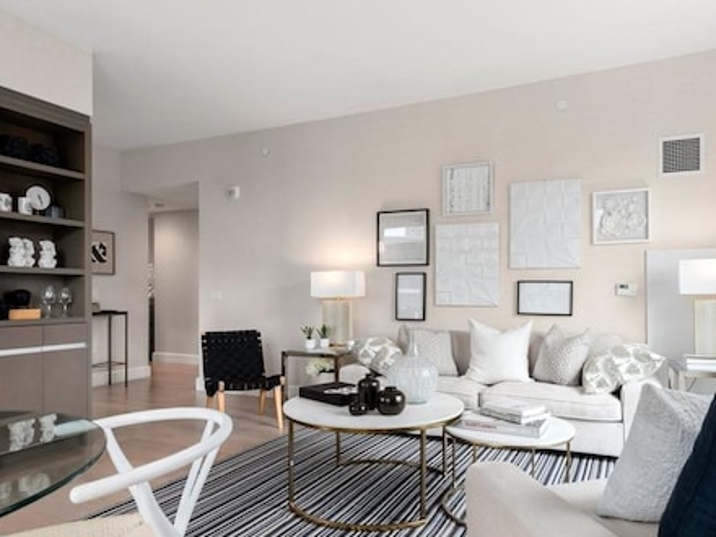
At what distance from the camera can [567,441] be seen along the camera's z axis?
96.0 inches

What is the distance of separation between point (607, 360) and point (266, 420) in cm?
289

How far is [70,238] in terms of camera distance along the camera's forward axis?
405cm

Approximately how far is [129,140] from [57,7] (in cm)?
305

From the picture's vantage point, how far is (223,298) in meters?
5.93

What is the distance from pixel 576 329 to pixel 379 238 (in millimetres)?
1983

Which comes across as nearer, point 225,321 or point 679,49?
point 679,49

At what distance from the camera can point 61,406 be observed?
3.65m

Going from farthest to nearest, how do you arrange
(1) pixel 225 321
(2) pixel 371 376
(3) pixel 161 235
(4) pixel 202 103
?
(3) pixel 161 235
(1) pixel 225 321
(4) pixel 202 103
(2) pixel 371 376

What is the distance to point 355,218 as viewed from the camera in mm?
5133

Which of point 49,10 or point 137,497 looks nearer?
point 137,497

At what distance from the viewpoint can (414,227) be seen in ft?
15.7

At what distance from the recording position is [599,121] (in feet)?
13.4

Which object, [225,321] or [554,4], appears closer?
[554,4]

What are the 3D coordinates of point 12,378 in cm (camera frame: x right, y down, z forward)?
(-222, 71, 338)

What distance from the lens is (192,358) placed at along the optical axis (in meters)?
8.08

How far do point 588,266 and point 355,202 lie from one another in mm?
2275

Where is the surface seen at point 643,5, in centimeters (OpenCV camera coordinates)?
(178, -163, 315)

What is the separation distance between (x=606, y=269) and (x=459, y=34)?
2112 millimetres

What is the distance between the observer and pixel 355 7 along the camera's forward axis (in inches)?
128

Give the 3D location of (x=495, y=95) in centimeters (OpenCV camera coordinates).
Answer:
(122, -152, 451)

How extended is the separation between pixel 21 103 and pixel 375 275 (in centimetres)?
302

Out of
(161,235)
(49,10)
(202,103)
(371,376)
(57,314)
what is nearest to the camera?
(371,376)
